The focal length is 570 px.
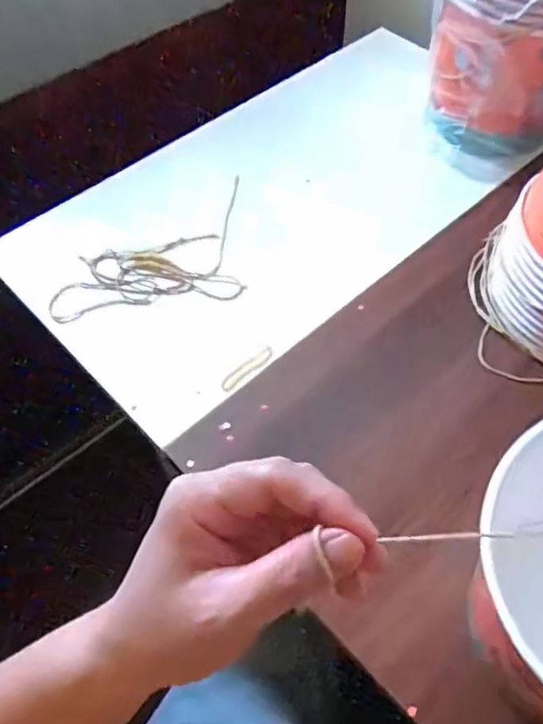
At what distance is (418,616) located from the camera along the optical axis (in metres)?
0.363

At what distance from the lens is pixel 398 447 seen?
0.426 metres

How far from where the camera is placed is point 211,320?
1.609ft

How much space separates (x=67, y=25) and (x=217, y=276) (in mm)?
367

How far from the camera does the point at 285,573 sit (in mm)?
197

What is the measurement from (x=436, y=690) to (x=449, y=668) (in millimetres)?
16

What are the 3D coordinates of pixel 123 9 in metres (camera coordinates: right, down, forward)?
(-0.176, -0.419, 0.710)

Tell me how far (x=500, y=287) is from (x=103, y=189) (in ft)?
1.328

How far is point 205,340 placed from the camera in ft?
1.574

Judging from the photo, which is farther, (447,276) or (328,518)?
(447,276)

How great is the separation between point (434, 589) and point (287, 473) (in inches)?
8.70

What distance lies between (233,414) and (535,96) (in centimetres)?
41.3

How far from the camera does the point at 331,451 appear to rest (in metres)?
0.420

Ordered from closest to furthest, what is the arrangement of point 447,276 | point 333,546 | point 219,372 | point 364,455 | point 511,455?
1. point 333,546
2. point 511,455
3. point 364,455
4. point 219,372
5. point 447,276

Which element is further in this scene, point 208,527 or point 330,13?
point 330,13

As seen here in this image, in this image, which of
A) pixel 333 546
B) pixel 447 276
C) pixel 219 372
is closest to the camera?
pixel 333 546

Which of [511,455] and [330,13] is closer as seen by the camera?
[511,455]

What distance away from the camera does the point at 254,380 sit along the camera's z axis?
1.509 feet

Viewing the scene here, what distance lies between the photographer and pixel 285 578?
0.644ft

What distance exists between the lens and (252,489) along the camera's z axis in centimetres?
20.9

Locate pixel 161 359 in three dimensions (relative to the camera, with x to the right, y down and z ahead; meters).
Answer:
(-0.091, -0.002, 0.472)

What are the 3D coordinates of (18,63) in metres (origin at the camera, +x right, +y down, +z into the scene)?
(-0.266, -0.313, 0.626)

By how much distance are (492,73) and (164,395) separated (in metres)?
0.420
